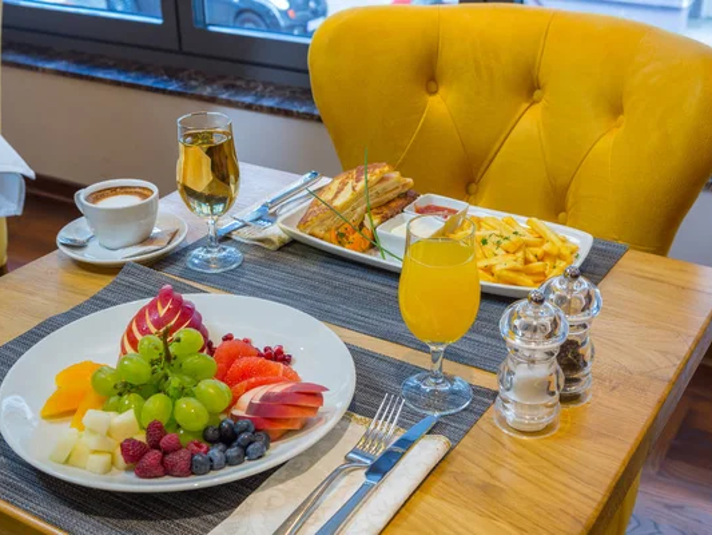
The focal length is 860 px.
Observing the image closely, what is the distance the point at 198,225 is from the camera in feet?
4.41

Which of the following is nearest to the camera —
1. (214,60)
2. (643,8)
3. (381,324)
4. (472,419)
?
(472,419)

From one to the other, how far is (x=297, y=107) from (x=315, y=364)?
174cm

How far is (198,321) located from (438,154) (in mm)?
811

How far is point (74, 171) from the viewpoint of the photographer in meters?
3.20

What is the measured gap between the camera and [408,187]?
1333 mm

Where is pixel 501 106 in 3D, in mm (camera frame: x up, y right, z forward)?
(292, 264, 1560)

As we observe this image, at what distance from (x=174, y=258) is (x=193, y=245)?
0.15ft

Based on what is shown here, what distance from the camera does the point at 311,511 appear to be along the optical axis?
767mm

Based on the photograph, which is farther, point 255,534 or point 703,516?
point 703,516

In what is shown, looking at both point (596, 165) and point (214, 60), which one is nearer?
point (596, 165)

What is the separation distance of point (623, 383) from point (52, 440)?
599 millimetres

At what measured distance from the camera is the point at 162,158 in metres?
2.95

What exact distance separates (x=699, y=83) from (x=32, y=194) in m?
2.71

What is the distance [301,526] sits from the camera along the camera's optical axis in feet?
2.47

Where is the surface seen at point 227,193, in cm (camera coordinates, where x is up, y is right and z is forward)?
(10, -18, 121)

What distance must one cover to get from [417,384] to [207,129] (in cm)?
50

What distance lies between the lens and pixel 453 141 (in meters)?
1.63

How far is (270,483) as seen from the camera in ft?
2.64

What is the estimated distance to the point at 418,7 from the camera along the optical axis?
5.16 ft

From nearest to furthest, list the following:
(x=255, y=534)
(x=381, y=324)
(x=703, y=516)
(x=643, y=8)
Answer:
(x=255, y=534) → (x=381, y=324) → (x=703, y=516) → (x=643, y=8)

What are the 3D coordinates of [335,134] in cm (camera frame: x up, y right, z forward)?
(26, -4, 171)

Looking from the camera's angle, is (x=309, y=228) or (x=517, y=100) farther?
(x=517, y=100)
